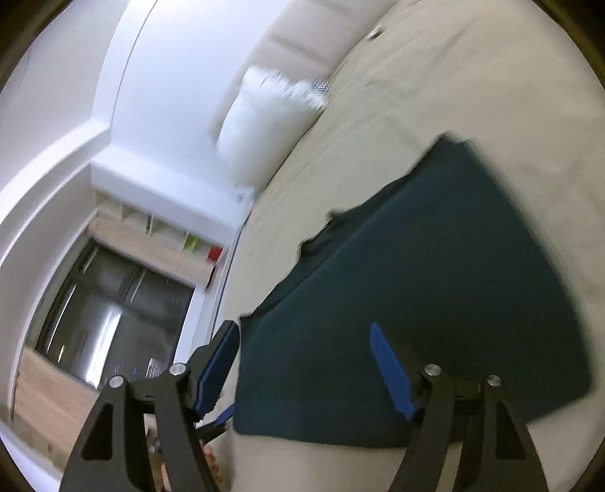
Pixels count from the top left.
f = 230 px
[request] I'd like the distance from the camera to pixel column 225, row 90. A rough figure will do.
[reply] About 134cm
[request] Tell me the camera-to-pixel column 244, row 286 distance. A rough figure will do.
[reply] About 69cm
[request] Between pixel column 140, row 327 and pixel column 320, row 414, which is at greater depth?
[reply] Pixel column 140, row 327
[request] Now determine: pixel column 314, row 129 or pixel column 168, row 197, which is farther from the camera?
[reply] Pixel column 168, row 197
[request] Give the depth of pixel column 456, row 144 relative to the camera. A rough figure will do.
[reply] About 16cm
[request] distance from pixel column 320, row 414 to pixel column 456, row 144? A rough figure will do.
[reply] About 28cm
